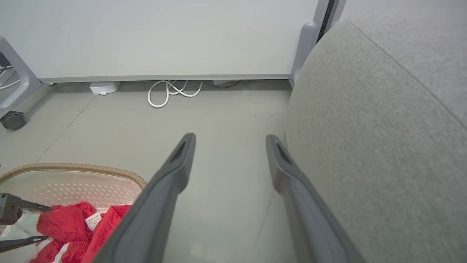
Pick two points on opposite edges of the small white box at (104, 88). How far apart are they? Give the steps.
Real size ≈ 10.1 cm
Opposite edges: (90, 88), (118, 88)
Apparent size = 118 - 90 = 28 px
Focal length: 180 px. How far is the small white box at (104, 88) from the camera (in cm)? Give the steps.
Depth = focal length * real size / apparent size = 180 * 10.1 / 28 = 64.9 cm
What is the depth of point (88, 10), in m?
0.46
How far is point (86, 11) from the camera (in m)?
0.47
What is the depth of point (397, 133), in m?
0.12
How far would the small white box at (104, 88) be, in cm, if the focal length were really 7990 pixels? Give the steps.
Depth = focal length * real size / apparent size = 7990 * 10.1 / 28 = 2882.1 cm
